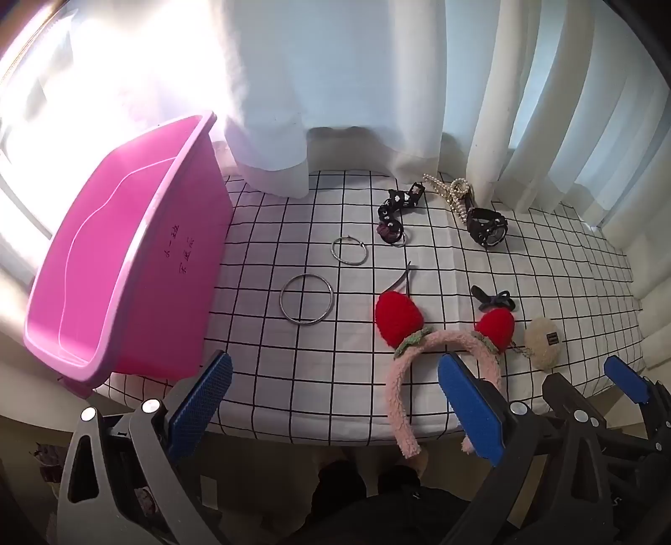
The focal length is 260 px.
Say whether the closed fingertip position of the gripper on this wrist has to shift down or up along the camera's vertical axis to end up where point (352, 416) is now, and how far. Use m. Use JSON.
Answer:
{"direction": "down", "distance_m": 0.124}

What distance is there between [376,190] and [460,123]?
0.653ft

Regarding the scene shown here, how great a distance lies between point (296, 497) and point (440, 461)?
1.992ft

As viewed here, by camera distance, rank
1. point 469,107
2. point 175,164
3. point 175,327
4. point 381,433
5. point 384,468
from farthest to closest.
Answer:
point 384,468 > point 469,107 > point 381,433 > point 175,327 > point 175,164

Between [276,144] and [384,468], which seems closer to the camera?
[276,144]

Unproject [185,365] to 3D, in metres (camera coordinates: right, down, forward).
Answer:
(-0.183, 0.103, 0.262)

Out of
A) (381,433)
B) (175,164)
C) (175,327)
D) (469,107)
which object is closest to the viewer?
(175,164)

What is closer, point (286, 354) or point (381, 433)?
point (381, 433)

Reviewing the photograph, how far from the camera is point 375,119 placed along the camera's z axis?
356mm

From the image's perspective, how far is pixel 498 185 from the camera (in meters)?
0.397

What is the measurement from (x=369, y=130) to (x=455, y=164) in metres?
0.176

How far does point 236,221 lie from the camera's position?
408mm

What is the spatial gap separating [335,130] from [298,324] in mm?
322

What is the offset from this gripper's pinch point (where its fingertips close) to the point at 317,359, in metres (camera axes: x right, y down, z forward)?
(-0.023, 0.062, 0.175)

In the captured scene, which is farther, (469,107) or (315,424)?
(469,107)

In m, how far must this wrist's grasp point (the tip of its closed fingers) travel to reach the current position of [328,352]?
0.186

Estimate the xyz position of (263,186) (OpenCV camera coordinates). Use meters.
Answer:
(-0.127, -0.164, 0.417)

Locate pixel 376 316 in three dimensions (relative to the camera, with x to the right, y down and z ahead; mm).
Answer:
(48, 43, 303)

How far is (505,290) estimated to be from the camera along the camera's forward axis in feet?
1.093

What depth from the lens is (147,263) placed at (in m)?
0.186

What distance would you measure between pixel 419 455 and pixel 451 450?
0.165 metres

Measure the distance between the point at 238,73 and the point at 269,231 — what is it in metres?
0.244

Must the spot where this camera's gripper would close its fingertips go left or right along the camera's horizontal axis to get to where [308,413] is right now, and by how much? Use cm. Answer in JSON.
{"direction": "left", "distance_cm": 3.3}

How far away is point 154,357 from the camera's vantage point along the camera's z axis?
197mm

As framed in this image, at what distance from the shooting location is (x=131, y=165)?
314 mm

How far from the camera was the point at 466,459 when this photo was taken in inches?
31.45

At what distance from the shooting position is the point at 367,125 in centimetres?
37.5
